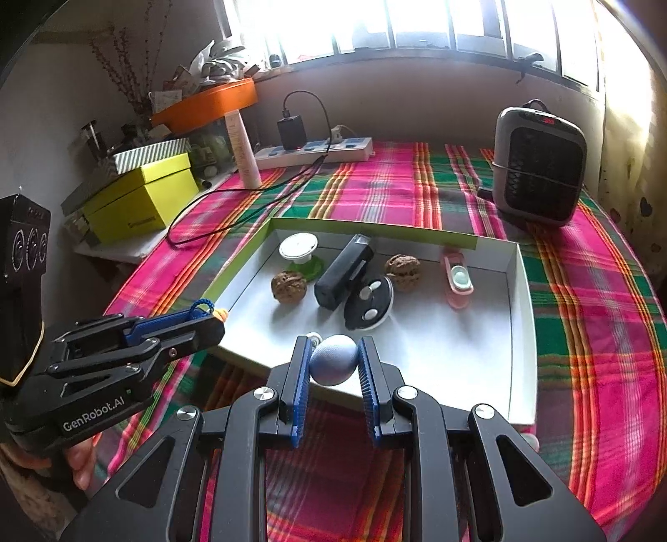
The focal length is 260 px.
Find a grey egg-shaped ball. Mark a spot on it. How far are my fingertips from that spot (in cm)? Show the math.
Where the fingertips would meet: pixel (333, 350), depth ≈ 12.9 cm
Grey egg-shaped ball: pixel (332, 364), depth ≈ 10.7 cm
Ahead = object depth − fingertip depth = 10.7 − 12.9 = -2.2 cm
Right of the fingertips ≈ -0.1 cm
Down from the fingertips ≈ 0.0 cm
Straight-line distance = √(ahead² + right² + down²) = √((-2.2)² + (-0.1)² + 0.0²) = 2.2 cm
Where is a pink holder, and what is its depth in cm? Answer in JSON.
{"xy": [459, 288], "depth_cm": 17.0}
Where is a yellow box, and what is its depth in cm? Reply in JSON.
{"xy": [146, 198], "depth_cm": 35.3}
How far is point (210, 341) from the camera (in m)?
0.139
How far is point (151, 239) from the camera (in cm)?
38.4
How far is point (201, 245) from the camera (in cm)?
32.1
